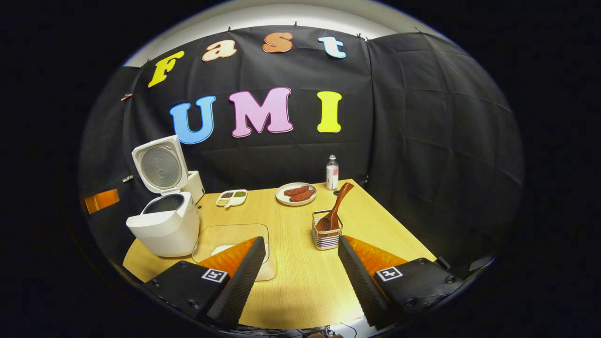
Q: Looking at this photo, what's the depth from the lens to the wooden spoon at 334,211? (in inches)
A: around 16.5 inches
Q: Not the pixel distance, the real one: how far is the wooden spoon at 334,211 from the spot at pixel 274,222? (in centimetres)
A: around 25.0 centimetres
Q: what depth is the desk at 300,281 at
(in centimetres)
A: around 28.8 centimetres
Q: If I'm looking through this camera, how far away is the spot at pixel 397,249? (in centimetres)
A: around 34.1 centimetres
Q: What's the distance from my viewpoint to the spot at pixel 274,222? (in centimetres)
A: around 54.2 centimetres
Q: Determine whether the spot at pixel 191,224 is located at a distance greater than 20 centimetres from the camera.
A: yes
